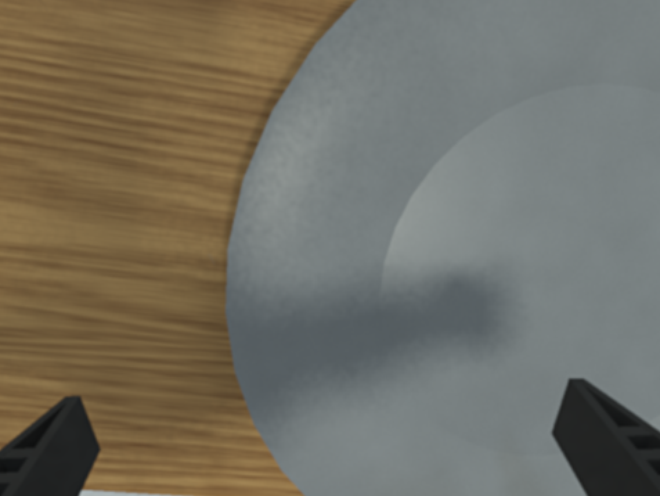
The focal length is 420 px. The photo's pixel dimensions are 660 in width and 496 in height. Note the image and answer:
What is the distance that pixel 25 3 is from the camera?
0.120 meters

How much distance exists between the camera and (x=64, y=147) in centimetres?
13.2

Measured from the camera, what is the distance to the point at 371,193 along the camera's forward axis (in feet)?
0.449

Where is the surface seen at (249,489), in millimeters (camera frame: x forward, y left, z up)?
(172, 33, -99)

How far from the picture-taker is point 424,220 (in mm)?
146

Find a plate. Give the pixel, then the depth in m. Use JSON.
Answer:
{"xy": [511, 232], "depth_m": 0.150}

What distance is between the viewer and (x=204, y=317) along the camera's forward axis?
0.151m

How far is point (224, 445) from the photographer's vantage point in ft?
0.544

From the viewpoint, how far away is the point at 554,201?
0.487 feet

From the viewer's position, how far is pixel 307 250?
0.137 m

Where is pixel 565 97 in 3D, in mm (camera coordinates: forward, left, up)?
(140, -77, 49)
